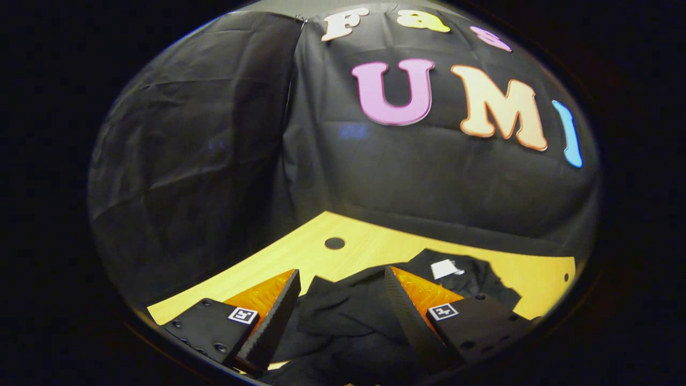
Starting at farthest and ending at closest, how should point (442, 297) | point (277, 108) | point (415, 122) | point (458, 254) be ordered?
point (277, 108) > point (415, 122) > point (458, 254) > point (442, 297)

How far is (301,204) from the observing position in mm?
905

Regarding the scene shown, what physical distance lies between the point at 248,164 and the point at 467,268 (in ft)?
2.826

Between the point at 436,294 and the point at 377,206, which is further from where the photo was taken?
the point at 377,206

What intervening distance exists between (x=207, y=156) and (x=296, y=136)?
429mm

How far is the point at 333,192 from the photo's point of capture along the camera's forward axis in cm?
76.1

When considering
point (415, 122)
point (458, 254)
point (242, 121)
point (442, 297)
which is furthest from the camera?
point (242, 121)

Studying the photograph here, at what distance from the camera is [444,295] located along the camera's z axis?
3.42 inches

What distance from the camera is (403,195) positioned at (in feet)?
1.959

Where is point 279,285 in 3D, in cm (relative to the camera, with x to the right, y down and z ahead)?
(-4.3, 6.2, 11.2)

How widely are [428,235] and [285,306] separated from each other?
0.617 m

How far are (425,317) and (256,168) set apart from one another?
0.828 meters

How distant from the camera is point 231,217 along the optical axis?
65.7 cm

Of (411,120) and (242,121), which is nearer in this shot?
(411,120)

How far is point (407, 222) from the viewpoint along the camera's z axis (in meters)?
0.624

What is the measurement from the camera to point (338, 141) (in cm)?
65.3

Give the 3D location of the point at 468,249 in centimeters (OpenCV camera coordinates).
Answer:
(34.0, 11.8, 36.2)

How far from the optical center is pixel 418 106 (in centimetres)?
44.0

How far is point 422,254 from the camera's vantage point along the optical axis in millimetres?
349

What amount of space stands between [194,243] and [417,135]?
91.8cm

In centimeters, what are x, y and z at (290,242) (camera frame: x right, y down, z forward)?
(-12.4, 9.4, 43.5)

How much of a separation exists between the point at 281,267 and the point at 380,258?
0.219 meters

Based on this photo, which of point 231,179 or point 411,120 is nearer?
point 411,120
